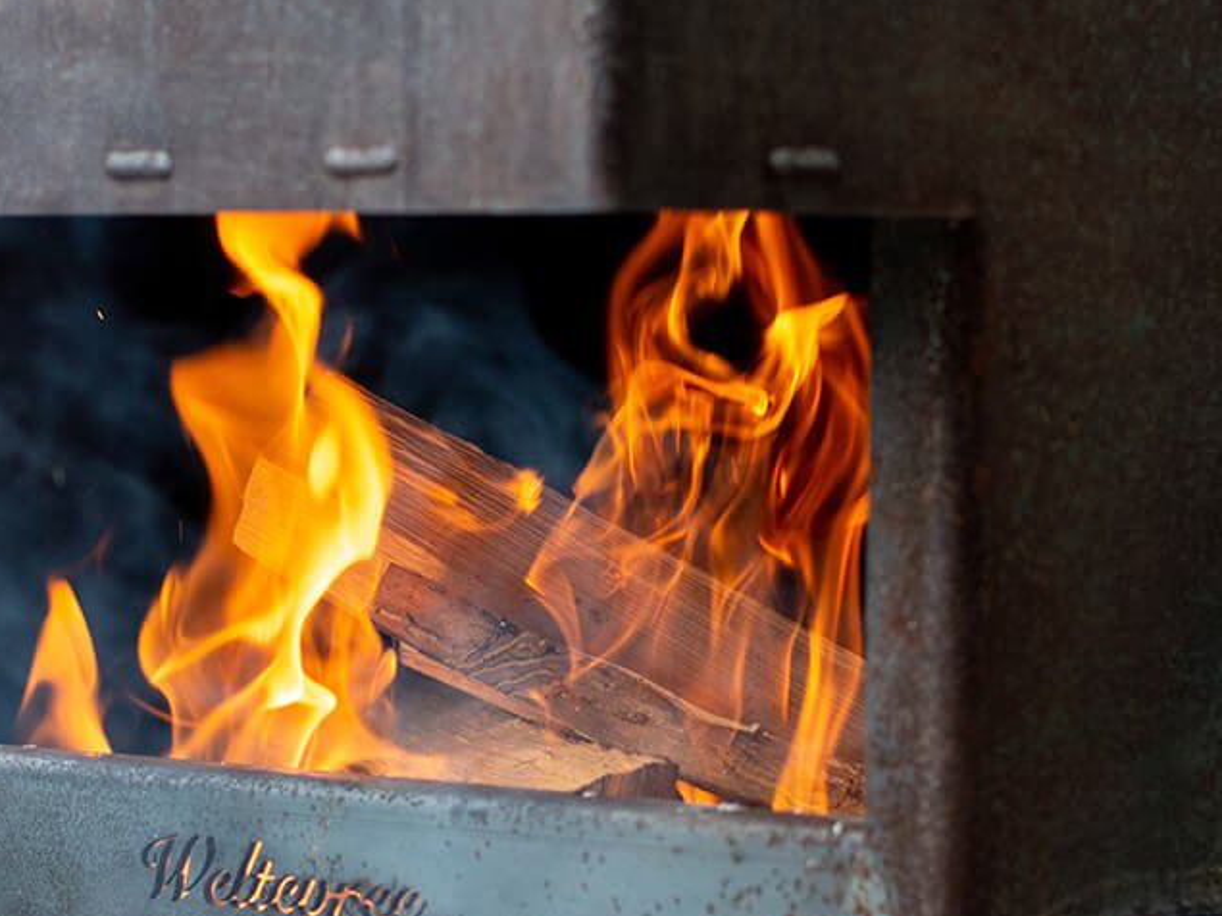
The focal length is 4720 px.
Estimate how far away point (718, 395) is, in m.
1.680
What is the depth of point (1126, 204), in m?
1.568
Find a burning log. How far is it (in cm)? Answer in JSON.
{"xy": [591, 597], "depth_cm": 169.2}
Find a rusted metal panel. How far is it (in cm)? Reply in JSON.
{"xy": [403, 866], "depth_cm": 160.6}
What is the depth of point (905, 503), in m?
1.513
